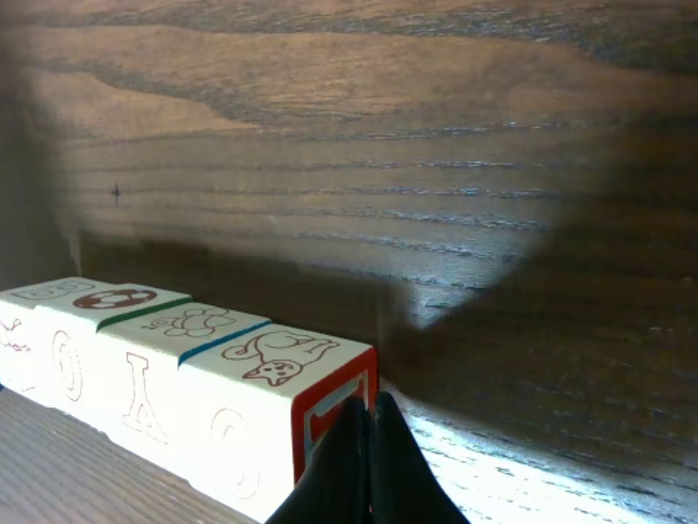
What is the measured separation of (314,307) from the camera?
0.113 meters

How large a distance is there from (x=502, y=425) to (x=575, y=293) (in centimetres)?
3.1

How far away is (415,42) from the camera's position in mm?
88

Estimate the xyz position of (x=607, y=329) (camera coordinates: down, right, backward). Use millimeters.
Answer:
(11, 44, -79)

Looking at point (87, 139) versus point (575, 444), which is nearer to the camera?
point (575, 444)

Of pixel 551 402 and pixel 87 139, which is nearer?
pixel 551 402

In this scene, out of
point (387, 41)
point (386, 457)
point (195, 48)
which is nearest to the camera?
point (386, 457)

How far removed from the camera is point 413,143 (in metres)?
0.092

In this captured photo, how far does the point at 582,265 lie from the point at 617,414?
0.087ft

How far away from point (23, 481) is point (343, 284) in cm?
22.2

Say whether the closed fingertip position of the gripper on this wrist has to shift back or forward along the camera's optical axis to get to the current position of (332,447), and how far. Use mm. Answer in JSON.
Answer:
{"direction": "back", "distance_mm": 24}

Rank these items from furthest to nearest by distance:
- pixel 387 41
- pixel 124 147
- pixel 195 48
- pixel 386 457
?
pixel 124 147 > pixel 195 48 > pixel 387 41 > pixel 386 457

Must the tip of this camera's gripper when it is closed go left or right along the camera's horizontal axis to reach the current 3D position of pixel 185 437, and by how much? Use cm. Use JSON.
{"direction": "left", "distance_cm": 3.6}

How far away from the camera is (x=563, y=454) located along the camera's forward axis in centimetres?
8.7

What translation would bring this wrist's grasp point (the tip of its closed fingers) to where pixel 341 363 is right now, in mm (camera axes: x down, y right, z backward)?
(-14, -3, -1)

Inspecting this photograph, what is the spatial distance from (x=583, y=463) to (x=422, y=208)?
0.056 metres

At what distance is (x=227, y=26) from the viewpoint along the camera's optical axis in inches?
4.40

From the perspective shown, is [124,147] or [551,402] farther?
[124,147]

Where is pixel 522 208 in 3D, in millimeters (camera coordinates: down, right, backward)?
(-9, 31, -83)

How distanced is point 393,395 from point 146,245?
0.289ft

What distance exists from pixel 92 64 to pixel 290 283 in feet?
0.310

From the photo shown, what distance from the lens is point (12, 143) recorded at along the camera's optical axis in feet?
0.581

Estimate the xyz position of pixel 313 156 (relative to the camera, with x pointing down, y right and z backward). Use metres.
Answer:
(-0.023, -0.008, -0.105)

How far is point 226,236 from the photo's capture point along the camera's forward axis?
124mm

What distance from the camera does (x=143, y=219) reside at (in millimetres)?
142

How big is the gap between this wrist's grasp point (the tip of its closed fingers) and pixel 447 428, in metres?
0.020

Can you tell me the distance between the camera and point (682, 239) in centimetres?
7.1
